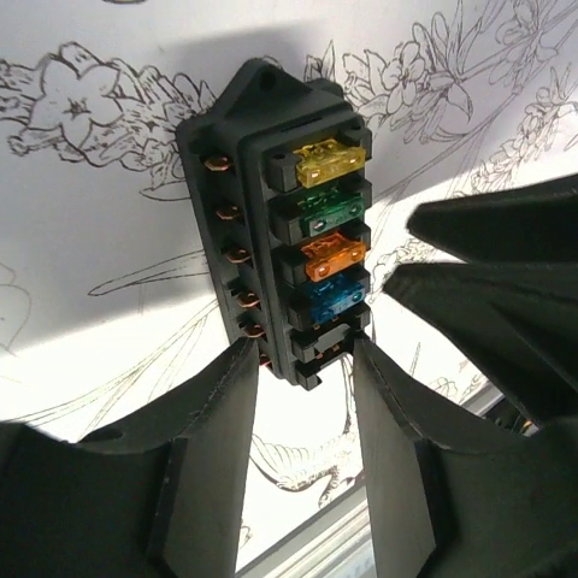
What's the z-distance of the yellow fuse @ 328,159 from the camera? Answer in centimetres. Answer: About 11.9 cm from the camera.
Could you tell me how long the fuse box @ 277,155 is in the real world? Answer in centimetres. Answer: Around 9.8 cm long.
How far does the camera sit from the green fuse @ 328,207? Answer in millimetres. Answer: Somewhere near 127 mm.
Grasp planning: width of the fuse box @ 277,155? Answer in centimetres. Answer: 5.1 cm, roughly.
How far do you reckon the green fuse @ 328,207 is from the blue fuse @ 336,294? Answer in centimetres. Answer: Roughly 3.0 cm in a straight line.
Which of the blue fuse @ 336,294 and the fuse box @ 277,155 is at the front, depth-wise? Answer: The fuse box is nearer the lens.
